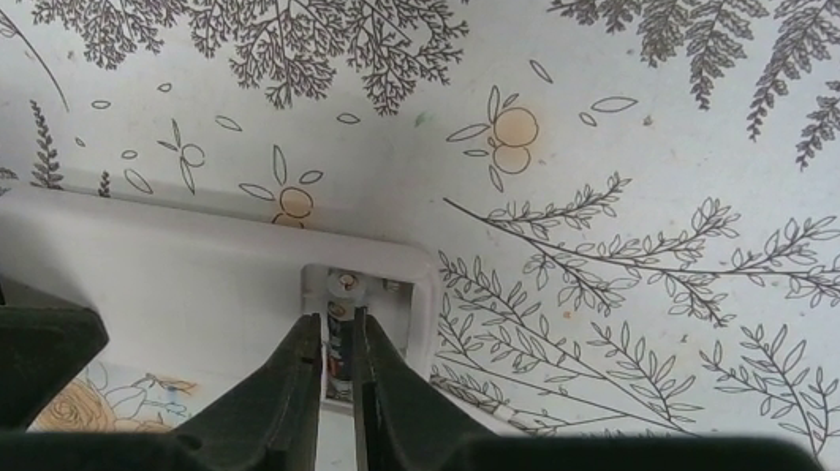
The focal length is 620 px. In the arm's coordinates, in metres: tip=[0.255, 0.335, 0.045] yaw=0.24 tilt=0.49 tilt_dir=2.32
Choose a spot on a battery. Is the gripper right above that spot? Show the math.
Battery: at (347, 288)
Spot straight below the gripper: (351, 299)
Gap right in the image ≈ -0.001 m
Gap up in the image ≈ 0.003 m
Image right, in the arm's axes = (cos(yaw), sin(yaw)) = (cos(0.24), sin(0.24)) = (0.971, 0.238)
Image up, in the arm's axes = (-sin(yaw), cos(yaw)) = (-0.238, 0.971)
Move = gap right × image right + gap up × image up = -0.001 × (0.971, 0.238) + 0.003 × (-0.238, 0.971) = (-0.002, 0.003) m
New position = tip + move = (0.255, 0.335) + (-0.002, 0.003) = (0.253, 0.338) m
Length of the move = √((-0.002)² + 0.003²) = 0.004 m
Lined up (within 0.02 m)? 0.004 < 0.02, so yes
